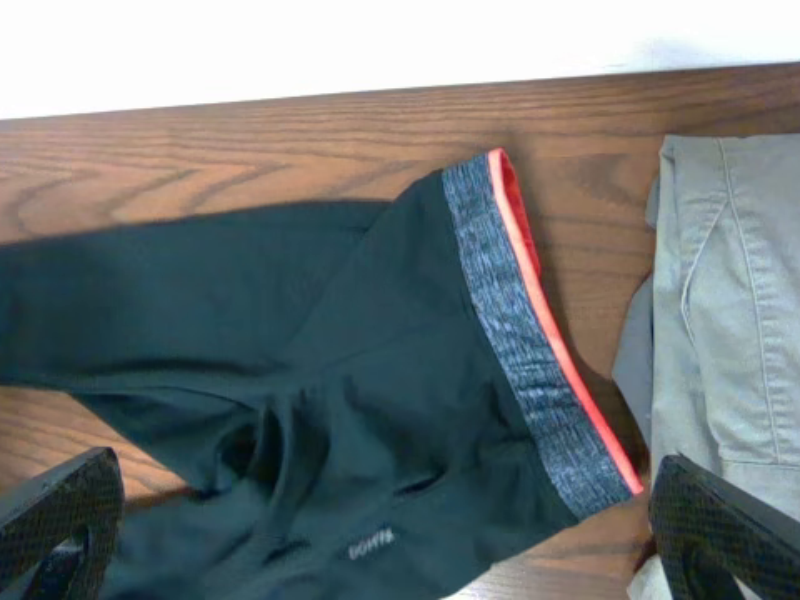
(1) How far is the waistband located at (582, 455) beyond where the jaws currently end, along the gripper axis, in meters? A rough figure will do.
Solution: 0.20
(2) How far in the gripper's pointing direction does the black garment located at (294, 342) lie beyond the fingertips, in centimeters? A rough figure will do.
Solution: 30
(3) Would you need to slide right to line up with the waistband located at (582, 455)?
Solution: yes
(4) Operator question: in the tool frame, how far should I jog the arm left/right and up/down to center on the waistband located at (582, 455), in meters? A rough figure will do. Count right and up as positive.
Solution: 0.12, -0.16
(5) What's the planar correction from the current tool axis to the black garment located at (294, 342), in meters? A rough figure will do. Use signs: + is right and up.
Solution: -0.07, -0.14
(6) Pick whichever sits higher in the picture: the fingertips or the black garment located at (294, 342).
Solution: the black garment located at (294, 342)
